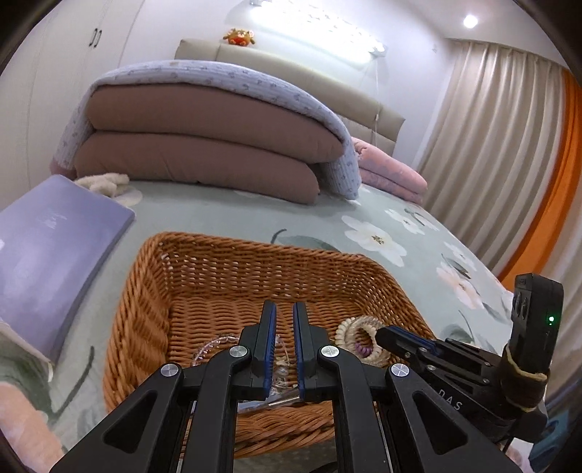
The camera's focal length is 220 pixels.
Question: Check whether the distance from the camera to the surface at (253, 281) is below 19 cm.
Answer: Nope

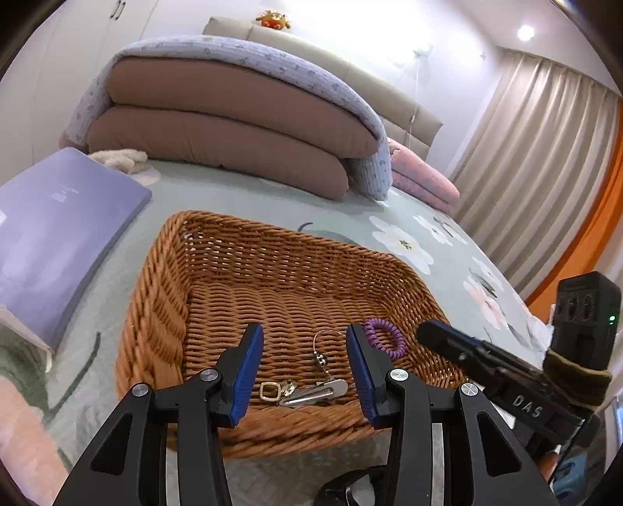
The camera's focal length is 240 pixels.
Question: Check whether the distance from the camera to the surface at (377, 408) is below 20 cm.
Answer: Yep

